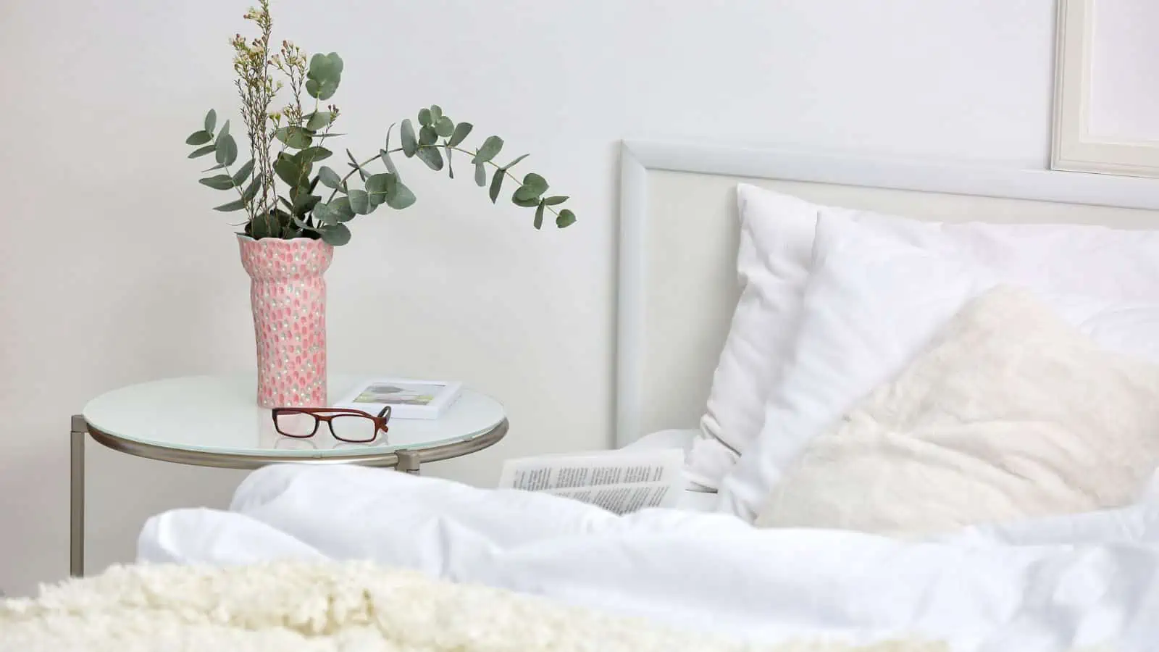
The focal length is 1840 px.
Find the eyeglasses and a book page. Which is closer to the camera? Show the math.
Eyeglasses: at (333, 420), depth ≈ 223.3 cm
Book page: at (603, 477), depth ≈ 190.0 cm
Depths: 190.0 < 223.3
Closer: book page
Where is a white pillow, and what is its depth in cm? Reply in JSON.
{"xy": [755, 327], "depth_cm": 222.8}
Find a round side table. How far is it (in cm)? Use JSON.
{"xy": [253, 432], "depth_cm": 218.6}
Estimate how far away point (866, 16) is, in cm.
234.4
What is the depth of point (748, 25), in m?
2.40
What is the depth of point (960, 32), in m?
2.30
